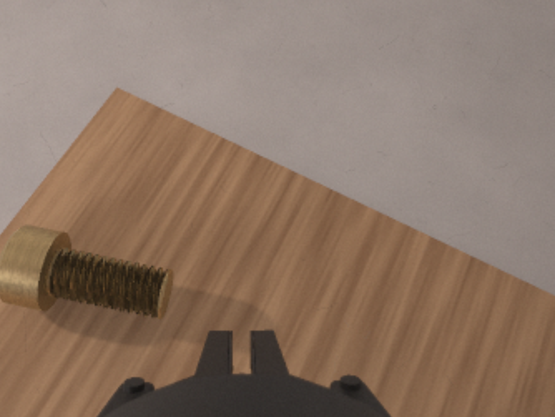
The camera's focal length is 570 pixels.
lens-to-bolt located at column 75, row 276 distance: 21 centimeters
lens-to-surface at column 313, row 231 distance: 25 centimeters
the surface at column 73, row 178 depth (from camera): 25 centimeters
range to the surface at column 276, row 243: 25 centimeters
Euclidean the bolt located at column 75, row 276–the surface at column 484, row 358: 16 centimeters
